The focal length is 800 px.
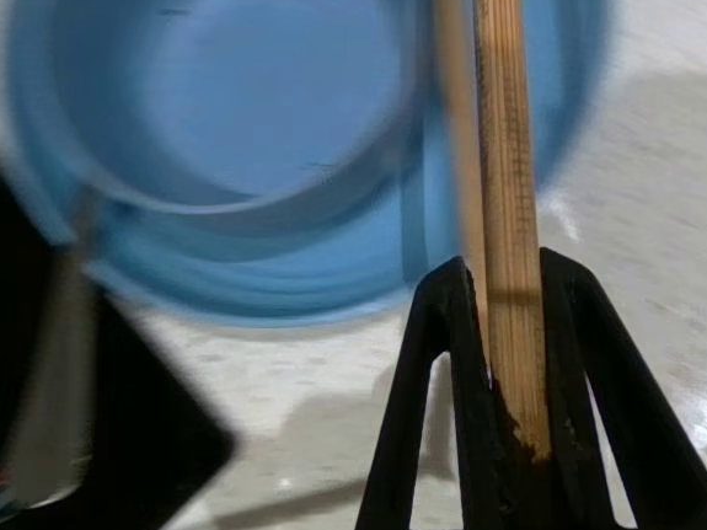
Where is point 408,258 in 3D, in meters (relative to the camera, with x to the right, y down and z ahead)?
(0.018, -0.002, 0.256)

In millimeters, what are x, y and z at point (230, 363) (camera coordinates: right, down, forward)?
(-41, 33, 274)

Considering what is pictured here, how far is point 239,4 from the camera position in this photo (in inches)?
11.82

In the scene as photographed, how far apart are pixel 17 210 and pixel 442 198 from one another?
158 millimetres

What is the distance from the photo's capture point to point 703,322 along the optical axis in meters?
0.236

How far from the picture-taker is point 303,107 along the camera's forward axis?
284 millimetres

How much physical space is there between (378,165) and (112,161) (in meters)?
0.085

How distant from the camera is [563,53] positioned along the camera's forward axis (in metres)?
0.253

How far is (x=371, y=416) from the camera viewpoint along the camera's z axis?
25.7cm

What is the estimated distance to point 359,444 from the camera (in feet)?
0.836

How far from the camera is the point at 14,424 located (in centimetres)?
28.4

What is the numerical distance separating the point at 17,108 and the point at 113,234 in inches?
2.10

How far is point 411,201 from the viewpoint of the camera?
0.857 feet

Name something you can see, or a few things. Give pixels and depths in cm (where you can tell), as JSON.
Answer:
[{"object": "silver spoon", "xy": [51, 385]}, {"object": "chopstick", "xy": [504, 117]}, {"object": "light blue plate", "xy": [351, 277]}, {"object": "light blue bowl", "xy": [242, 65], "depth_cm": 29.4}]

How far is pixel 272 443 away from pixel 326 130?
0.106 metres
